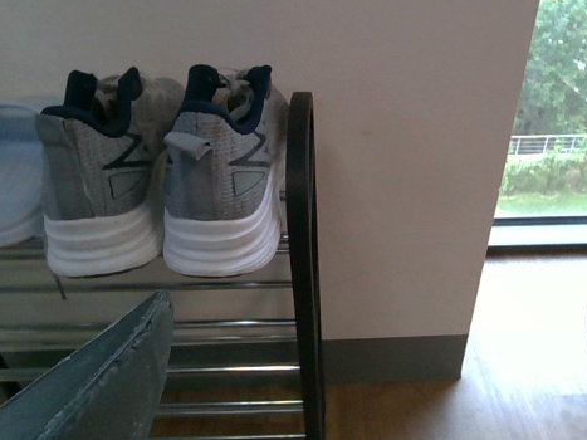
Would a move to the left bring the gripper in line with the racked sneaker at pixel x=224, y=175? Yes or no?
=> Yes.
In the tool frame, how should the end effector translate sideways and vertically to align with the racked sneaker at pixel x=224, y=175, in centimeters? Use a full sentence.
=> Aligning the claw with the racked sneaker at pixel x=224, y=175 in the end effector's frame takes 8.9 cm to the left and 9.1 cm down.
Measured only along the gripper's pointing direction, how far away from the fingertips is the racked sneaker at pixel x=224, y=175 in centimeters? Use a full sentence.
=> Along the gripper's pointing direction, the racked sneaker at pixel x=224, y=175 lies ahead of the fingertips by 23.3 cm.
